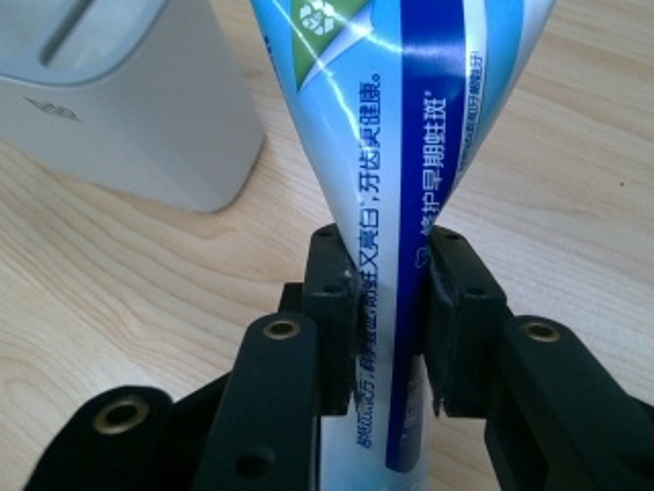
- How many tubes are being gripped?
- One tube is being gripped.
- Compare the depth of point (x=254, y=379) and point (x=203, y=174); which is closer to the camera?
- Point (x=254, y=379)
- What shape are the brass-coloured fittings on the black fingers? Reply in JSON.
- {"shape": "round"}
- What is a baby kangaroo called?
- A joey
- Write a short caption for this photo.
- A black gripper squeezes a blue and white tube above a light wood-grain surface.
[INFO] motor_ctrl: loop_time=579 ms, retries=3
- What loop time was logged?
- The logged loop time was 579 ms.
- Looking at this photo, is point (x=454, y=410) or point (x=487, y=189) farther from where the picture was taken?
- Point (x=487, y=189)
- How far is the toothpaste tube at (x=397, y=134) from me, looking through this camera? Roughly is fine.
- Approx. 7 centimetres
